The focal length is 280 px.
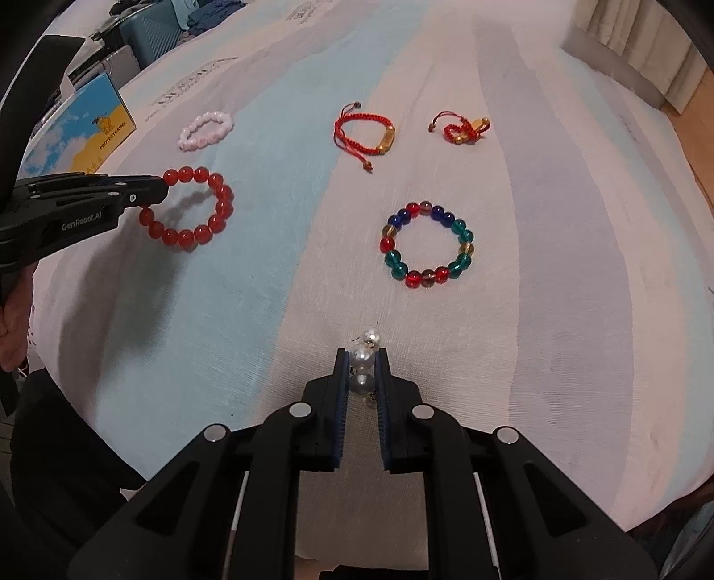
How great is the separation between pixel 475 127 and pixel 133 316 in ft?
1.107

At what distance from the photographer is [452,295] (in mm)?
167

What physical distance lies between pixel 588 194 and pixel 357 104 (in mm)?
276

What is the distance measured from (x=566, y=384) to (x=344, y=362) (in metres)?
0.156

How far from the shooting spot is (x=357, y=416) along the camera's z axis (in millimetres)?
139

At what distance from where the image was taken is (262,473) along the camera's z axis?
0.164ft

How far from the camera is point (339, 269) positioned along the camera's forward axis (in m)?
0.172

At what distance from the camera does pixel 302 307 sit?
0.162 meters

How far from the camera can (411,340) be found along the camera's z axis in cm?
15.7

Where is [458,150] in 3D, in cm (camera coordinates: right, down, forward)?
(8.8, -13.1, 22.2)

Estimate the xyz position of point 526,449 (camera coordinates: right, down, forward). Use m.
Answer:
(0.044, 0.043, 0.055)

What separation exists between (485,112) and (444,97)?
56mm

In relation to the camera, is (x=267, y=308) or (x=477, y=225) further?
(x=477, y=225)

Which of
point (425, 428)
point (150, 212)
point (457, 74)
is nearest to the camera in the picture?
point (425, 428)

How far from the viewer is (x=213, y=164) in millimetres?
209

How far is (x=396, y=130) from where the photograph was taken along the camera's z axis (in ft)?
0.753

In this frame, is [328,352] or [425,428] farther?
[328,352]

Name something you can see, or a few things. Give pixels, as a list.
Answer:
- multicoloured bead bracelet (425, 249)
